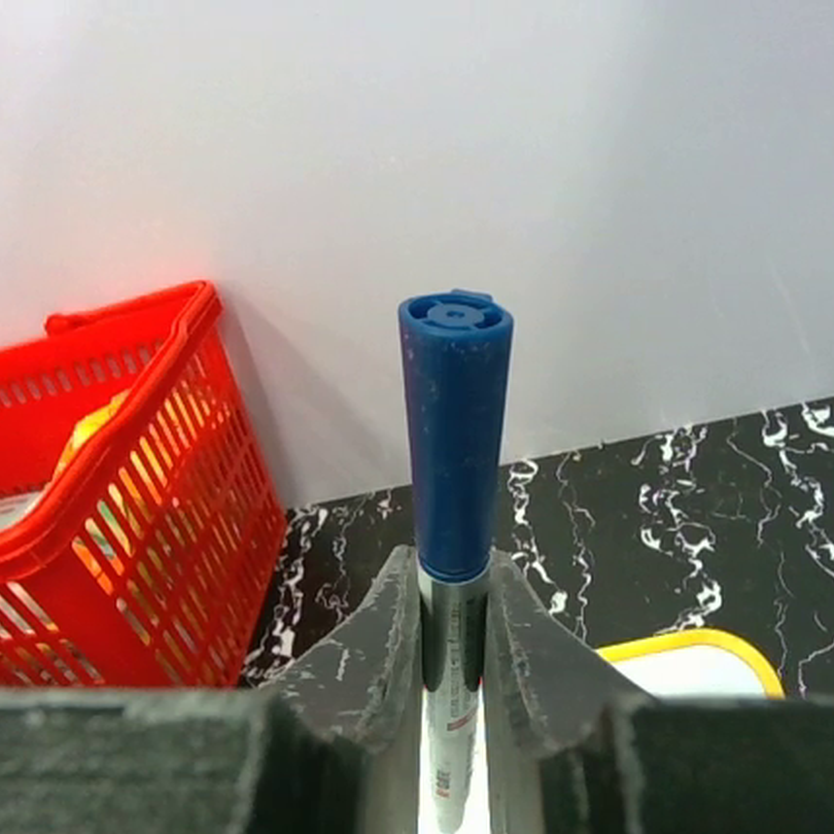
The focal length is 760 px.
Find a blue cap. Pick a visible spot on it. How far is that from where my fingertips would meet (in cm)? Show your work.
Where the fingertips would meet: at (457, 574), depth ≈ 14.9 cm
Blue cap: at (455, 331), depth ≈ 8.3 cm
Forward = object depth − fingertip depth = 8.3 − 14.9 = -6.6 cm
Right of the fingertips ≈ 0.1 cm
Down from the fingertips ≈ -3.5 cm
Straight-line distance = √(forward² + right² + down²) = √((-6.6)² + 0.1² + (-3.5)²) = 7.5 cm
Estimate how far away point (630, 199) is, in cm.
56.8
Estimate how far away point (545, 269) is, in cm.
60.2
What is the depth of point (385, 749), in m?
0.064
